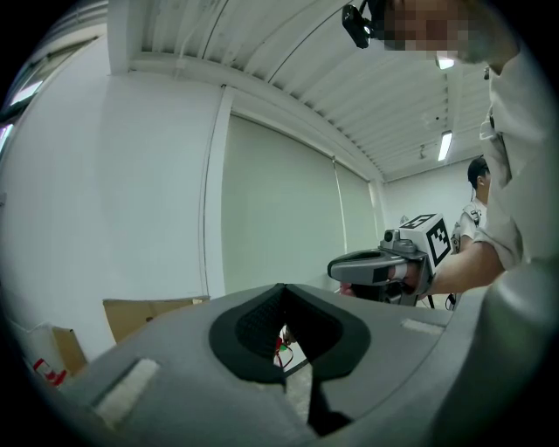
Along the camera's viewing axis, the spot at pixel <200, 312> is 6.2 centimeters out.
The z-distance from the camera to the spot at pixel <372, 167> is 277.1 centimeters.
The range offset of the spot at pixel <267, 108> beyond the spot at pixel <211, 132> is 39.0 centimeters.
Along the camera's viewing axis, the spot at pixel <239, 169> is 108.1 centimeters out.
